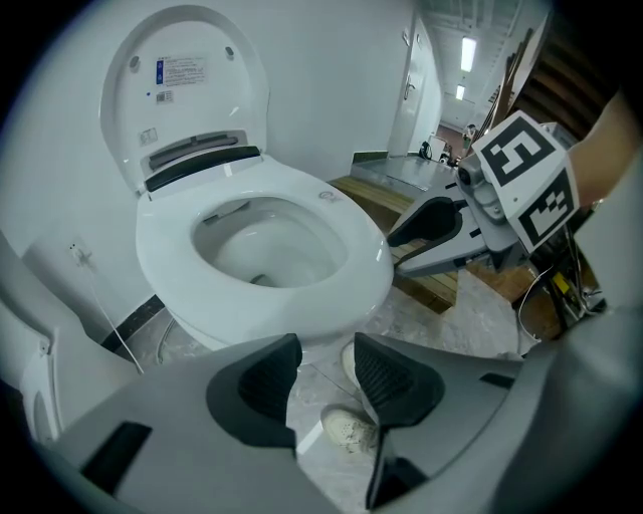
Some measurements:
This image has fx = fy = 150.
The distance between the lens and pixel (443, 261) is 12.7 centimeters.
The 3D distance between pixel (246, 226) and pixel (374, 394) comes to 45.9 centimeters.
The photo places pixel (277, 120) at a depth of 51.7 centimeters.
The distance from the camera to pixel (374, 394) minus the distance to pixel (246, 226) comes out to -33.9 centimeters.
